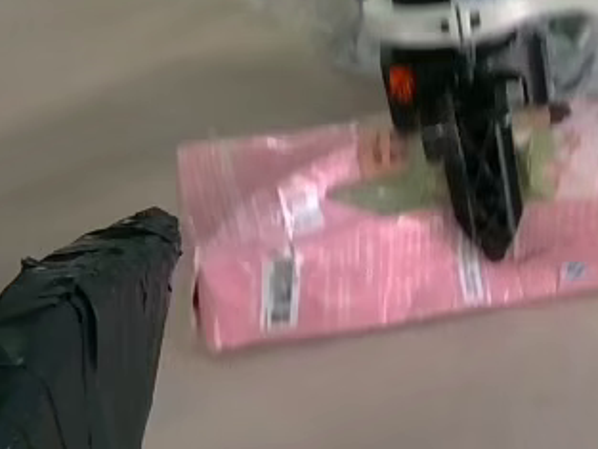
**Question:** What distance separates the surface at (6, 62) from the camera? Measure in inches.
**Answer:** 16.1 in.

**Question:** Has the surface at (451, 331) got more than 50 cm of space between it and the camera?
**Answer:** No.

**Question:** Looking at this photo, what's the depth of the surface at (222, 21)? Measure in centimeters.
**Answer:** 43.9 cm.

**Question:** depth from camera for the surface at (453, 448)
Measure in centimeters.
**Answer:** 26.9 cm.

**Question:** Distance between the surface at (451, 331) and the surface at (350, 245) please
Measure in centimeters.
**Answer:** 5.9 cm.

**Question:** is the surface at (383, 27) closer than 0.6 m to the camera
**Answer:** Yes.

